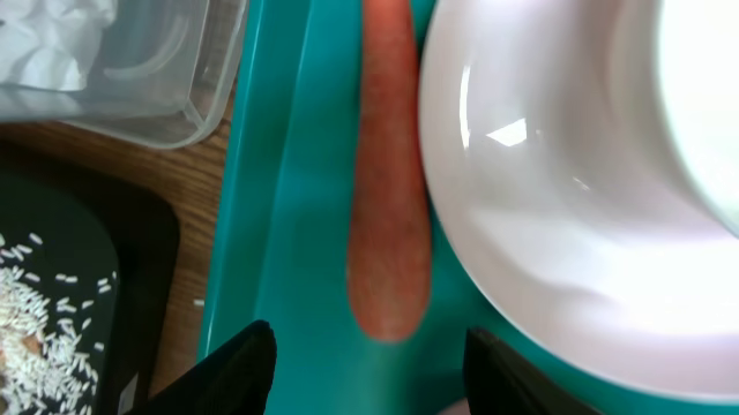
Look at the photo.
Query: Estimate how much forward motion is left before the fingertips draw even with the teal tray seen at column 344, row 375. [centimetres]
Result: 4.2 cm
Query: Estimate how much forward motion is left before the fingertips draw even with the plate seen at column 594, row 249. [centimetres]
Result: 4.2 cm
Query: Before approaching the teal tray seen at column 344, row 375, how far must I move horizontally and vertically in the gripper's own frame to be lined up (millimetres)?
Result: 10 mm to the left, 62 mm down
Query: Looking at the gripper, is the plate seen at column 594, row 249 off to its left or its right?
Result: Right
